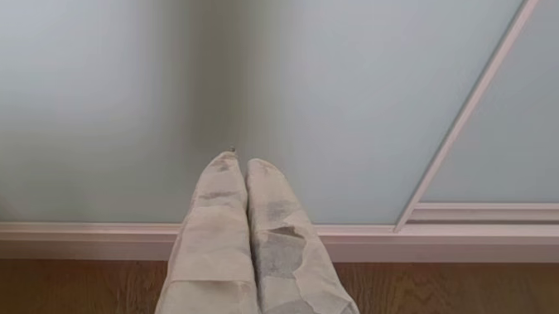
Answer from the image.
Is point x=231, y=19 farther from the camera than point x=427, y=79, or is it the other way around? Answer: It's point x=427, y=79.
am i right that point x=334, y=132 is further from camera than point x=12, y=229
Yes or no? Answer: No
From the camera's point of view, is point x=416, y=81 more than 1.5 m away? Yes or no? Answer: No
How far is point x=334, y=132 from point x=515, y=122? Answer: Somewhere around 0.209 m.
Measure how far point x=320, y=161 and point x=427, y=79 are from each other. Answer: That's roughly 0.166 m.
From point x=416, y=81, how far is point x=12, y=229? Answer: 0.596 m or so.
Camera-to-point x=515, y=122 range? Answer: That's 0.681 m.
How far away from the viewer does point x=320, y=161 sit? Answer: 0.702 m.
